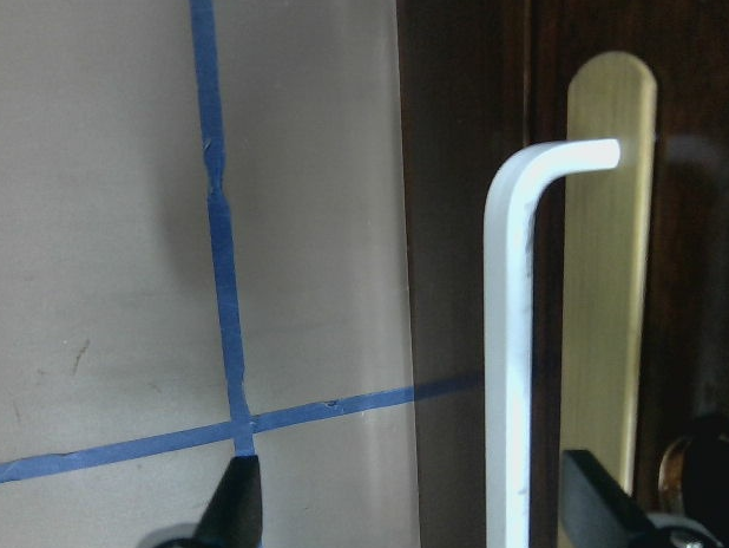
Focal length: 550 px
I'd like the distance from the camera to the drawer near (693,248).
Roughly 13 cm

What's the depth to the spot at (256,87)?
Roughly 26 cm

Find the depth of the pale bent handle near (509,344).
Roughly 14 cm

Between the spot at (649,268) and the pale bent handle near (509,344), how far is it?
Roughly 4 cm

Compute the norm of the vector from the spot at (87,450) to the drawer near (693,248).
Roughly 27 cm

Is the spot at (222,395) in excess of 58 cm from the lens? True or false?
False

